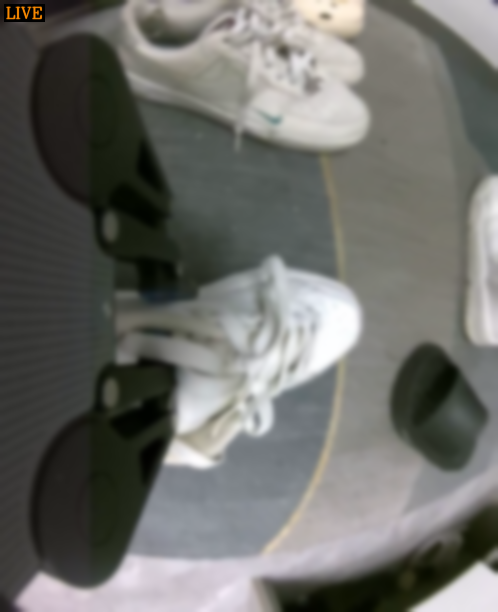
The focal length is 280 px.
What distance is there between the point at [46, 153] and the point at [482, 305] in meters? 0.444
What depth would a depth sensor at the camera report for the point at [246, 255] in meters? 0.241
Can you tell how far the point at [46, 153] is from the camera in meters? 0.037
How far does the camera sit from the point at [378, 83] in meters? 0.260
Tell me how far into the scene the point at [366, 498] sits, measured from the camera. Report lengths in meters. 0.306
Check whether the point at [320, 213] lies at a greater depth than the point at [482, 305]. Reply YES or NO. NO
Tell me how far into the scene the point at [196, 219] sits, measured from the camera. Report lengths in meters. 0.229
